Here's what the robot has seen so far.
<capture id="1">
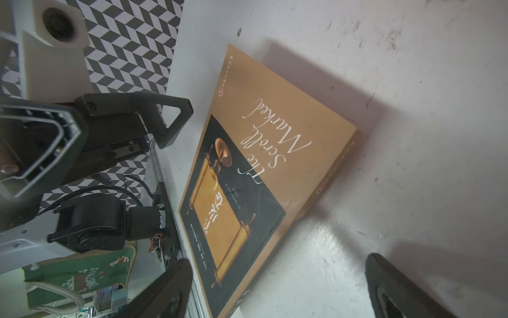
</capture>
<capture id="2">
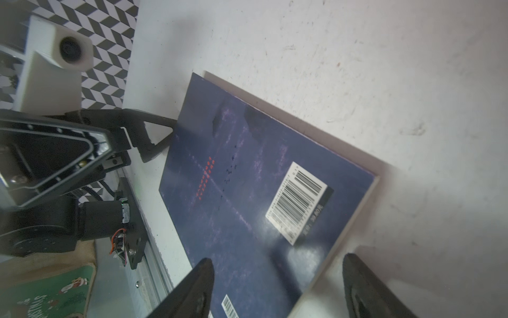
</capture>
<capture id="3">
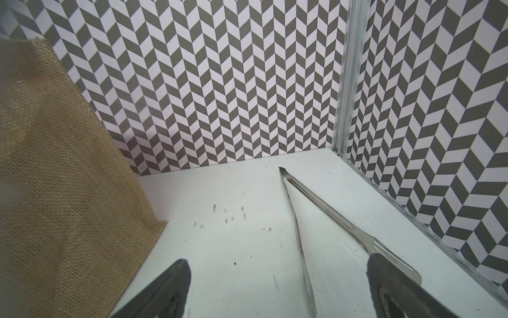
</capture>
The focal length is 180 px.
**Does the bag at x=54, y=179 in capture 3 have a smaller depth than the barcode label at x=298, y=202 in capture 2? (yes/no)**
no

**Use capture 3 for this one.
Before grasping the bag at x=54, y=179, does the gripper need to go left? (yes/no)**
yes

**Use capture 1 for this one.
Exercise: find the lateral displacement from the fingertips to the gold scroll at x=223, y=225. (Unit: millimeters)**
left: 37 mm

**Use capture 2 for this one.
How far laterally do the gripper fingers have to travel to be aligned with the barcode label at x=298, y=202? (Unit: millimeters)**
right: 20 mm

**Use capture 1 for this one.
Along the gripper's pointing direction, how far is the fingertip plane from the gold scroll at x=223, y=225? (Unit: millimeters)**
around 59 mm

